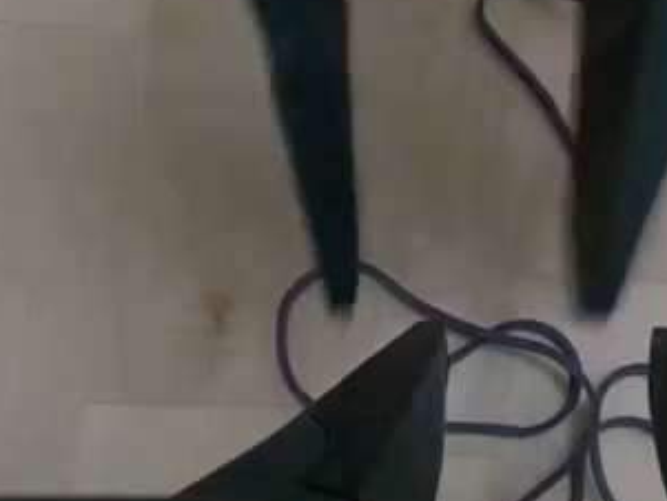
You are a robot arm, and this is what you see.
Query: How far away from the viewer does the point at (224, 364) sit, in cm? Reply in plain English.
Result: The estimated depth of the point at (224, 364) from the camera is 17.3 cm.
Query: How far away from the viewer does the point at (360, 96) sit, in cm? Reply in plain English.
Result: The estimated depth of the point at (360, 96) from the camera is 19.6 cm.
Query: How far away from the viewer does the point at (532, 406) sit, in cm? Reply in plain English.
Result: The estimated depth of the point at (532, 406) from the camera is 16.5 cm.
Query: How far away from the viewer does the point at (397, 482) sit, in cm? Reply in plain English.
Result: The estimated depth of the point at (397, 482) from the camera is 7.2 cm.
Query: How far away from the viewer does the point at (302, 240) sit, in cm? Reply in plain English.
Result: The estimated depth of the point at (302, 240) from the camera is 18.2 cm.
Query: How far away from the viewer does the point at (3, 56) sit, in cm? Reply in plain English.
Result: The estimated depth of the point at (3, 56) from the camera is 20.4 cm.
